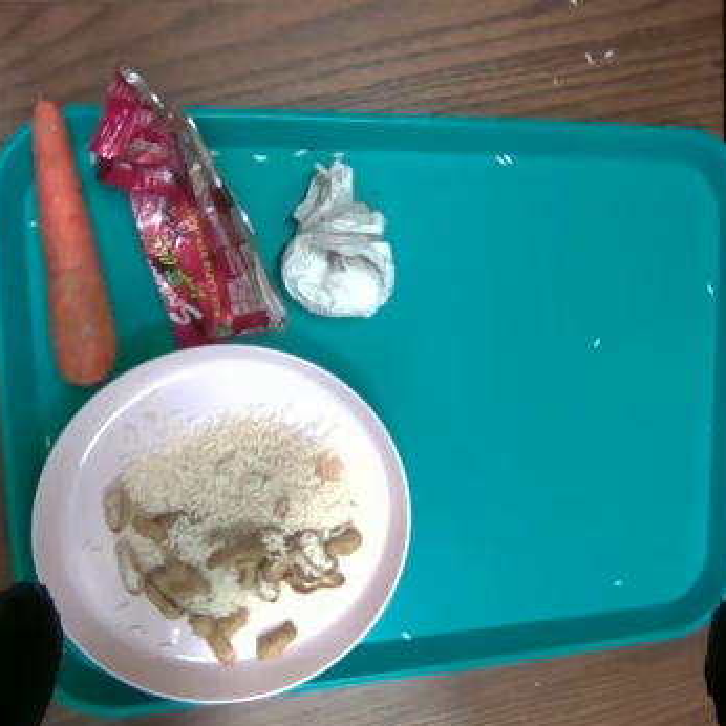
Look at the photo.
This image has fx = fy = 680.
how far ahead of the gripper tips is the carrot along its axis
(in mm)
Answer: The carrot is 224mm ahead.
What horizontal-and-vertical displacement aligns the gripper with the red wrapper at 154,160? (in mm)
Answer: Move the gripper 101mm to the left and 27mm up.
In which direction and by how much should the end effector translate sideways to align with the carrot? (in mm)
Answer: Around 139mm to the left.
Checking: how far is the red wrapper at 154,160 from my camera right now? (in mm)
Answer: It's roughly 299mm from the lens.
